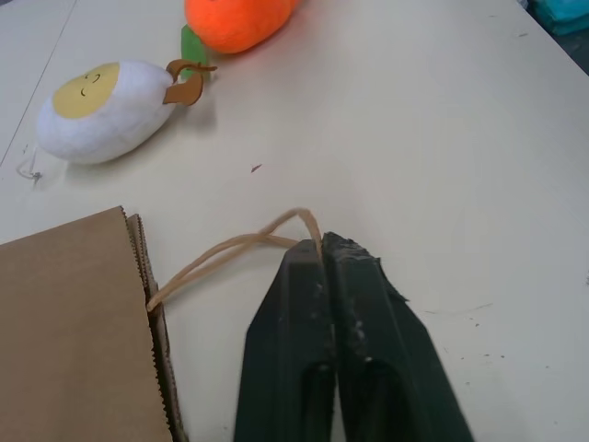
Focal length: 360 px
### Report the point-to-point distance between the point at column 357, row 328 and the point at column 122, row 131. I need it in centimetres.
Approximately 20.3 centimeters.

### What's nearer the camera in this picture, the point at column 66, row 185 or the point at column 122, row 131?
Should be the point at column 122, row 131.

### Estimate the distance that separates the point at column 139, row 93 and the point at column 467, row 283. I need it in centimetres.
It comes to 19.8 centimeters.

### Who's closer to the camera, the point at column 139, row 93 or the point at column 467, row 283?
The closer one is the point at column 467, row 283.

